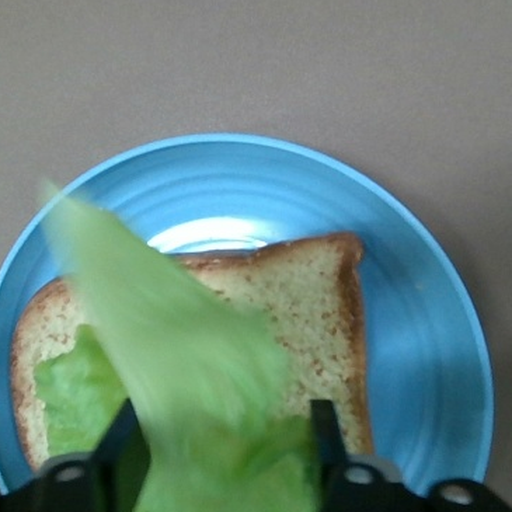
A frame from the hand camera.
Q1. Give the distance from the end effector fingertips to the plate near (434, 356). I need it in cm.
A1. 8.6 cm

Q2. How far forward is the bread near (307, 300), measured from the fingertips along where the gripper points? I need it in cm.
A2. 3.7 cm

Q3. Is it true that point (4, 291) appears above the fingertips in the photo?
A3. yes

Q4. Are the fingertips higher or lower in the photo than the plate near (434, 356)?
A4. lower

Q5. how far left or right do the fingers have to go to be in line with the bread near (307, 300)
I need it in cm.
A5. right by 2.5 cm

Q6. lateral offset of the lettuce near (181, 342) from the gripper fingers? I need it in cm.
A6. left by 1.4 cm

